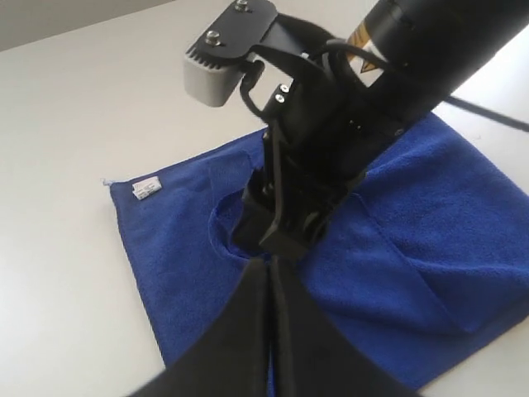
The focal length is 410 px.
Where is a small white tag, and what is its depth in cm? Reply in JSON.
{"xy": [146, 188], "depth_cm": 41.8}
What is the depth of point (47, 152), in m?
0.459
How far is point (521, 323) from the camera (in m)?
0.320
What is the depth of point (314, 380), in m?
0.063
